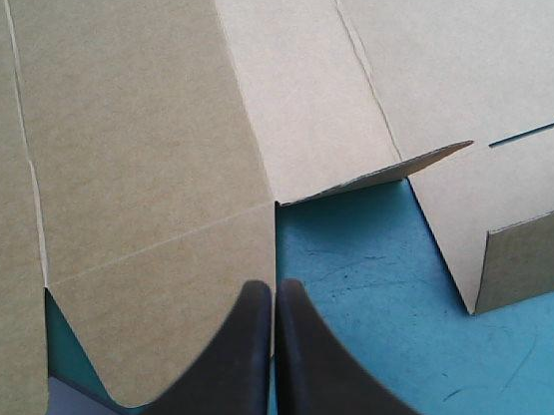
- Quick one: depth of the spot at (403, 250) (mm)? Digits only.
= 345
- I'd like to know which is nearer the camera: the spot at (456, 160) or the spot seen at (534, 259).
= spot seen at (534, 259)
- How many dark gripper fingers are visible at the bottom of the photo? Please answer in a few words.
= Two fingers
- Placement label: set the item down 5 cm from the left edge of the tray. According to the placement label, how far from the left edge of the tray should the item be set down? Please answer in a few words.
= 5 cm
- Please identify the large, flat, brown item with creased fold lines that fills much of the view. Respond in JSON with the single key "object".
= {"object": "unfolded cardboard box"}
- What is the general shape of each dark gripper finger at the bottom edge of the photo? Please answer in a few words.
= Tapered, narrowing towards the tip
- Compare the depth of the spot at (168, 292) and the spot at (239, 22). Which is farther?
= spot at (239, 22)
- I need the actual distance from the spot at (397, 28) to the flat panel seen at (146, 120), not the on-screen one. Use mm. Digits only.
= 211
